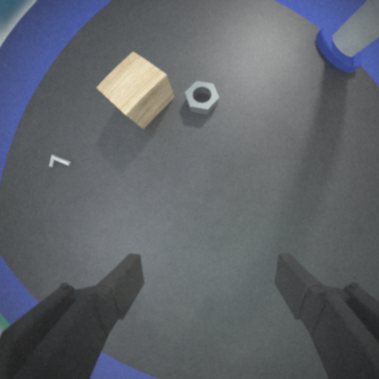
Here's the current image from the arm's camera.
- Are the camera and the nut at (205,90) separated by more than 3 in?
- yes
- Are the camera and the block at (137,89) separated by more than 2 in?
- yes
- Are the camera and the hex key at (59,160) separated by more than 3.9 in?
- yes
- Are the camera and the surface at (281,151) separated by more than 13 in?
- no
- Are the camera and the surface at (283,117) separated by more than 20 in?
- no
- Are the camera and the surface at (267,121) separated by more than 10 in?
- no
